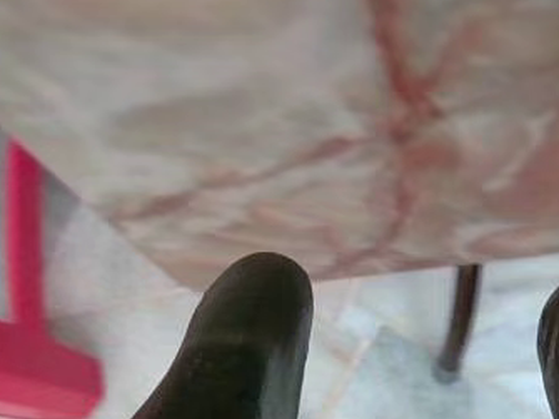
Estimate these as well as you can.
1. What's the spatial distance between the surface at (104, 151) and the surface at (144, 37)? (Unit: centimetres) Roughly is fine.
Straight line: 7cm.
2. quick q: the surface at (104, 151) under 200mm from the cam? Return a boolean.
False
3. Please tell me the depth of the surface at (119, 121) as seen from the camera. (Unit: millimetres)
Close to 247mm.
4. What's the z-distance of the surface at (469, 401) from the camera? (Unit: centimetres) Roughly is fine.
I'd say 67cm.
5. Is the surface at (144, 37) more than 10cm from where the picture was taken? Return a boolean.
True
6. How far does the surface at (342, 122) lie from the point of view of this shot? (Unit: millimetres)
It's 255mm away.
